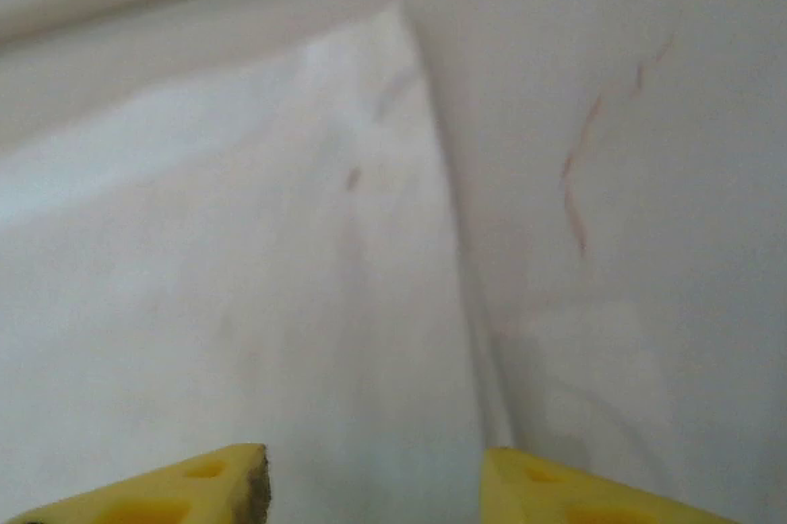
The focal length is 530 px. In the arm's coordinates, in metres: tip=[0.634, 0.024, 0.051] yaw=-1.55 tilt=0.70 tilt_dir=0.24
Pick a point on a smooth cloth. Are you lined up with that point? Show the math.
Smooth cloth: at (209, 295)
Spot straight below the gripper: (396, 455)
Offset right in the picture ~ -0.047 m
Offset up in the picture ~ 0.038 m
Picture right, in the arm's axes = (cos(yaw), sin(yaw)) = (cos(-1.55), sin(-1.55)) = (0.021, -1.000)
Picture up, in the arm's axes = (-sin(yaw), cos(yaw)) = (1.000, 0.021)
Move = offset right * picture right + offset up * picture up = -0.047 * (0.021, -1.000) + 0.038 * (1.000, 0.021) = (0.037, 0.048) m
Goal = tip + move = (0.634, 0.024) + (0.037, 0.048) = (0.671, 0.072) m
Distance to move = sqrt(0.037**2 + 0.048**2) = 0.061 m
Lined up (within 0.02 m)? 0.061 >= 0.02, so no
